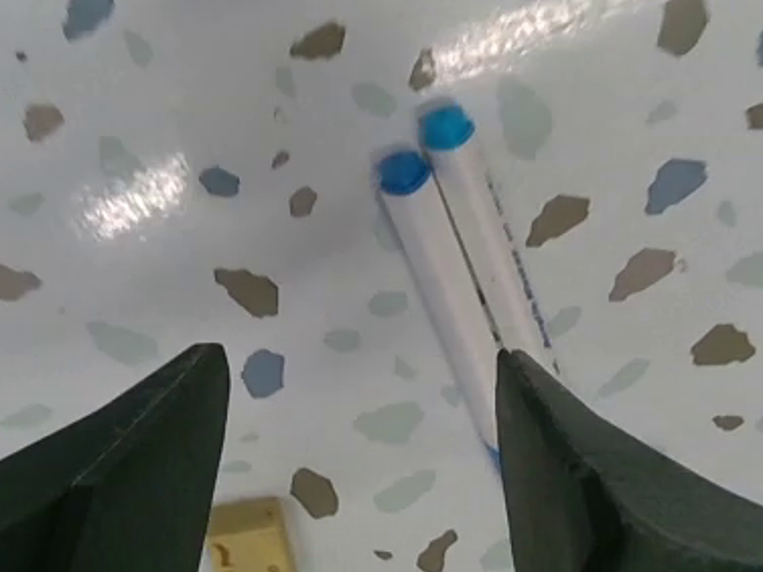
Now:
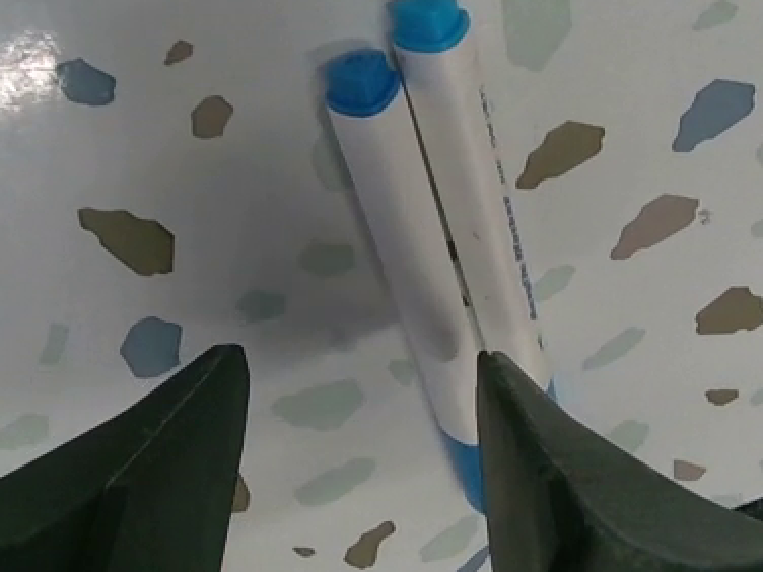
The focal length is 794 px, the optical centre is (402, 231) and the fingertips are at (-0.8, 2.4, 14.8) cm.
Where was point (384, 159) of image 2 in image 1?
[421, 225]
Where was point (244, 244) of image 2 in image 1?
[328, 293]
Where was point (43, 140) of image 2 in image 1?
[192, 222]
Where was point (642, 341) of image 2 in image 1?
[648, 371]
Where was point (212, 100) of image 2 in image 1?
[303, 190]
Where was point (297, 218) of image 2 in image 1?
[365, 272]
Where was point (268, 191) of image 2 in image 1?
[343, 253]
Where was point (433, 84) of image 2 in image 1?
[450, 171]
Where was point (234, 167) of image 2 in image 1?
[319, 236]
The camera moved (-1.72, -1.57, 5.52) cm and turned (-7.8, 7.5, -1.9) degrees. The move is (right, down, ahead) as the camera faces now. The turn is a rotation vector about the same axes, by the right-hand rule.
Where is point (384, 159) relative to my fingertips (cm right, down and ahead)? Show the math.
In image 1: (421, 225)
Lens distortion: small
Corrected for the turn = (421, 225) rotated by (7.8, -7.5, 1.9) degrees = (318, 115)
Disparity in x = 318 − 384 = -66 px
Pixels from centre = 318 − 402 = -84 px
Depth = (focal length × move right − pixels from centre × move ahead) ÷ disparity = (794 × (-1.72) − (-84) × 5.52) ÷ (-66) = (-1365.68 − (-463.68)) ÷ (-66) = -902 ÷ (-66) = 13.7 cm
Right of the camera = (x − centre x) × depth ÷ focal length = (384 − 402) × 13.7 ÷ 794 = -0.3 cm
Down from the camera = (y − centre y) × depth ÷ focal length = (159 − 231) × 13.7 ÷ 794 = -1.2 cm
From the fingertips = (right, down, depth) − fingertips = (-0.3, -1.2, 13.7) − (-0.8, 2.4, 14.8) = (0.5, -3.6, -1.1) cm
Between the fingers? no
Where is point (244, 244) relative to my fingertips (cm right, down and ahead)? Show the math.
In image 1: (328, 293)
Lens distortion: small
Corrected for the turn = (328, 293) rotated by (7.8, -7.5, 1.9) degrees = (221, 180)
Disparity in y = 180 − 244 = -64 px
Pixels from centre = 180 − 231 = -51 px
Depth = (focal length × move down − pixels from centre × move ahead) ÷ disparity = (794 × (-1.57) − (-51) × 5.52) ÷ (-64) = (-1246.58 − (-281.52)) ÷ (-64) = -965.06 ÷ (-64) = 15.1 cm
Right of the camera = (x − centre x) × depth ÷ focal length = (244 − 402) × 15.1 ÷ 794 = -3.0 cm
Down from the camera = (y − centre y) × depth ÷ focal length = (244 − 231) × 15.1 ÷ 794 = 0.2 cm
From the fingertips = (right, down, depth) − fingertips = (-3.0, 0.2, 15.1) − (-0.8, 2.4, 14.8) = (-2.2, -2.2, 0.3) cm
Between the fingers? no
